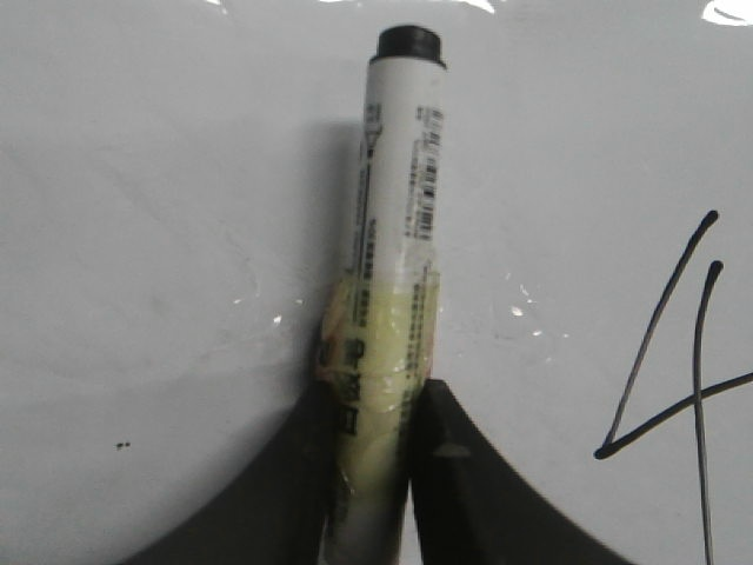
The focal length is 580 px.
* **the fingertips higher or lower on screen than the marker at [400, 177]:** lower
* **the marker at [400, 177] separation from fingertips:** 5 cm
